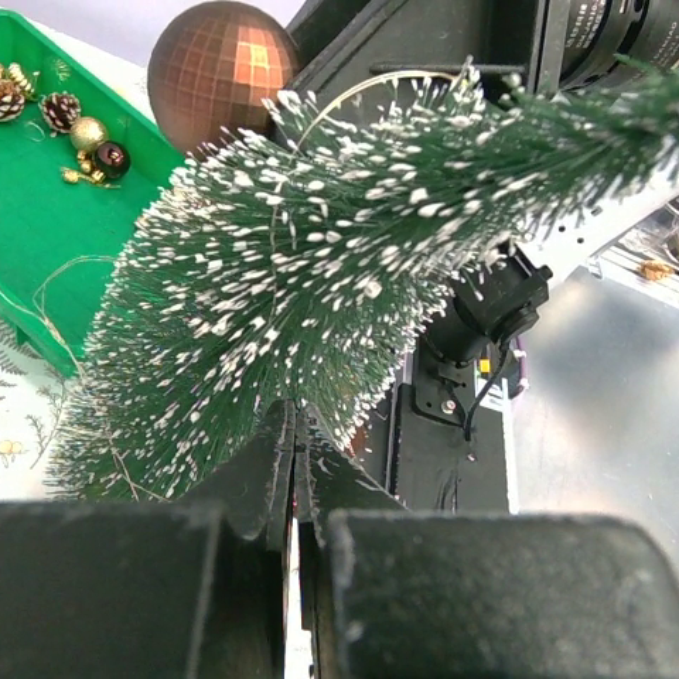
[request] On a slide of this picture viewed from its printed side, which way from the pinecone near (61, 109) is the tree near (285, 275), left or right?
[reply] right
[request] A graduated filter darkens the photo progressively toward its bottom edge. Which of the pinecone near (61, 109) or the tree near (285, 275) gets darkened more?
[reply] the tree
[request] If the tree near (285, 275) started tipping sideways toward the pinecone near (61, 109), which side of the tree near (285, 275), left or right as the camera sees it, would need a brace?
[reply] left
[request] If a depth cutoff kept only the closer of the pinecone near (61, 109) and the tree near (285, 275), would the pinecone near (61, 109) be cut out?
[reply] yes
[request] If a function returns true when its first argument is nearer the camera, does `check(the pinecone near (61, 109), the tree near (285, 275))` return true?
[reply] no
